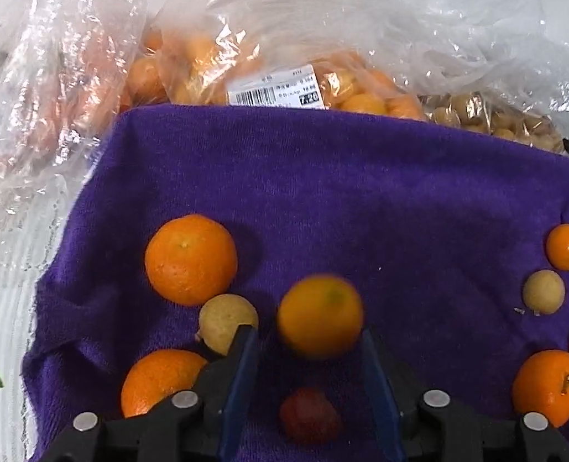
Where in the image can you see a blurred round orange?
(320,315)

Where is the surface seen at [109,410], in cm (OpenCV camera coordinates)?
(-7.1, 6.9, 10.7)

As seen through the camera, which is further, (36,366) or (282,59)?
(282,59)

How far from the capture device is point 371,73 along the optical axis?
21.0cm

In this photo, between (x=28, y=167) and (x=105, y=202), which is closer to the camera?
(x=105, y=202)

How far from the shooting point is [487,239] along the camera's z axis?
184mm

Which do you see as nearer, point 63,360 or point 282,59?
point 63,360

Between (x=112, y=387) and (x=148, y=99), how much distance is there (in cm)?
17.0

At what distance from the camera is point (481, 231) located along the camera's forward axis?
0.187 metres

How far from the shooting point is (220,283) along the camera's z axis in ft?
0.448

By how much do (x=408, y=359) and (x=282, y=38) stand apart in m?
0.198

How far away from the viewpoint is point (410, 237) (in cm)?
17.9

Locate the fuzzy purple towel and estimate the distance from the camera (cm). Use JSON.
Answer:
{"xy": [370, 208], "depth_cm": 18.7}

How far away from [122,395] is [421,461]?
0.101 meters

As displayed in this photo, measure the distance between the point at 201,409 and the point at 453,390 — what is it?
12.3cm

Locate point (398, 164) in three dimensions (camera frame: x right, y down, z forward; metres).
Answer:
(0.069, -0.041, 0.197)

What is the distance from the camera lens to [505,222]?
0.635 ft

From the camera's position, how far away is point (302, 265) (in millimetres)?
164

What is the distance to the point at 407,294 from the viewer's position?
0.160m
